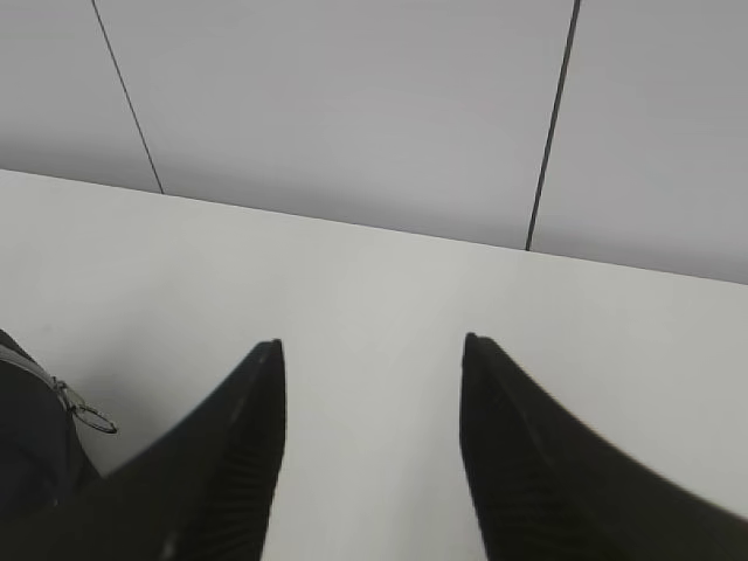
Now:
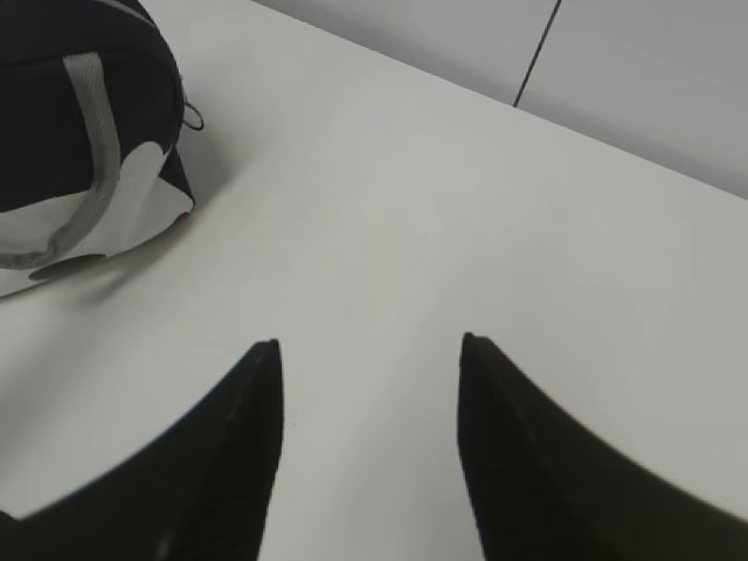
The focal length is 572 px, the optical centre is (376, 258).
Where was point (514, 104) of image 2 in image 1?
[524, 247]
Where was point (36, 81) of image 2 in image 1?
out of view
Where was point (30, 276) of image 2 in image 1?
out of view
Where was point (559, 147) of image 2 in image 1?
[601, 297]
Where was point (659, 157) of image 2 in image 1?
[731, 273]
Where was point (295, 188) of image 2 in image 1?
hidden
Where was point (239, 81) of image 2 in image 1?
[176, 318]
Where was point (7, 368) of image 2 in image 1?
out of view
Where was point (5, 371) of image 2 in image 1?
out of view
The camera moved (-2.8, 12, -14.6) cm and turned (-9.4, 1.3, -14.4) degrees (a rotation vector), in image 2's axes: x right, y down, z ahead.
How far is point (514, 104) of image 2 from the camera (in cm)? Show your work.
Same point in image 1: (524, 247)
Lens distortion: small
Without the rotation = (524, 247) rotated by (9.4, -1.3, 14.4) degrees = (522, 189)
Parallax in y = 189 - 104 = 85 px
Pixels from centre = 189 - 258 = -69 px
Depth = (focal length · move down - pixels from centre · move ahead) / parallax = (572 · 12 - (-69) · (-14.6)) / 85 = (6864 - 1007.4) / 85 = 5856.6 / 85 = 68.9 cm
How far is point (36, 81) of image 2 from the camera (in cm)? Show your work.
Same point in image 1: out of view, so can't triangulate
Depth ≈ 30.9 cm
